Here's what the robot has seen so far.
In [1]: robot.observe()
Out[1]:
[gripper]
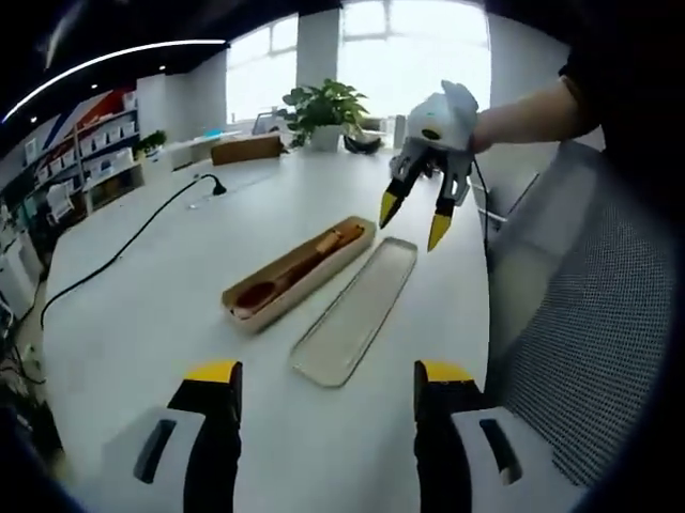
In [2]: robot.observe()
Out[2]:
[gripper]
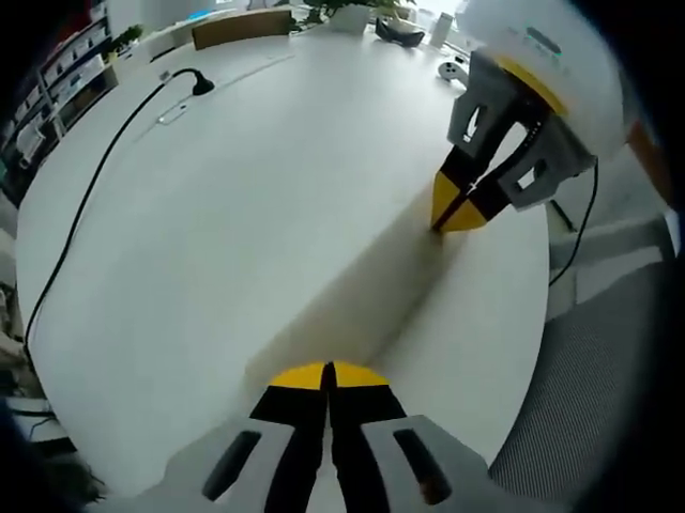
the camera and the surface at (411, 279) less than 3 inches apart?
No

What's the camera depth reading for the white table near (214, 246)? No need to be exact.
7 inches

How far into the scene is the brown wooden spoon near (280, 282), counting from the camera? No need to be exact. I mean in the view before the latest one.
10 inches

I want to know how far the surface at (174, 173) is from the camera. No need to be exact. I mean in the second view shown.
7 inches

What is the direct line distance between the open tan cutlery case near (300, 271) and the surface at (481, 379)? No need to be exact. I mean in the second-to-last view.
9 inches

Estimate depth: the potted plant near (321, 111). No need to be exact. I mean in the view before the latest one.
34 inches

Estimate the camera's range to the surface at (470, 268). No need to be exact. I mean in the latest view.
8 inches

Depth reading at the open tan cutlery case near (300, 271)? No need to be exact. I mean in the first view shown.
10 inches

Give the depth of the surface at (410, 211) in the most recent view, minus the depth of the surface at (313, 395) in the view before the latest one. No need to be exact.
2 inches

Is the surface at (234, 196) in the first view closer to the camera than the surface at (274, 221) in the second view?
No

